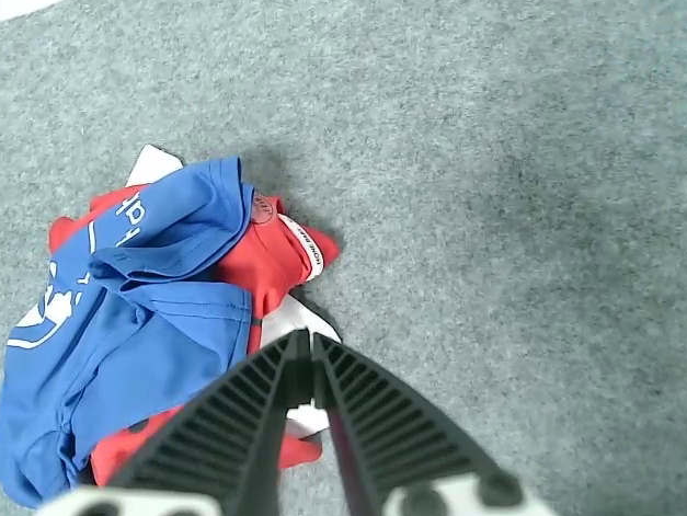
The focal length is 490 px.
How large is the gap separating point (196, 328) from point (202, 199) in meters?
0.081

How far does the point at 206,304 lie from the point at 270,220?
0.070 meters

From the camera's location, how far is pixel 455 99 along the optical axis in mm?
322

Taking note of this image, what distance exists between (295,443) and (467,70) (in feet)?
0.841

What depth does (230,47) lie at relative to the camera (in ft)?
1.234

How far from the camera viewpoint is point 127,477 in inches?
3.15

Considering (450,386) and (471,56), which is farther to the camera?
(471,56)

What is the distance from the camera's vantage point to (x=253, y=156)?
354 millimetres

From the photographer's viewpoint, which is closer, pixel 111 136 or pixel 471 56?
pixel 471 56

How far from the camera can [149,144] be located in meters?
0.381

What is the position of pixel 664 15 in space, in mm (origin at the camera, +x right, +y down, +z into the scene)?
(192, -145, 296)

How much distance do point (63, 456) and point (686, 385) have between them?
0.346m

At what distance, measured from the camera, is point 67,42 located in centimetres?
42.5

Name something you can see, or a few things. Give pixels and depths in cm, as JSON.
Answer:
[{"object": "blue shirt", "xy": [135, 335], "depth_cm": 27.6}, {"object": "red shirt", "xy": [271, 259], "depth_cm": 27.7}]

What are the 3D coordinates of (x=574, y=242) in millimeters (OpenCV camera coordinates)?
(134, -9, 288)

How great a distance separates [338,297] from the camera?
31.9 cm

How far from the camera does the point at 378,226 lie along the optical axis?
321 mm

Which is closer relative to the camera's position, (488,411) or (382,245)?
(488,411)
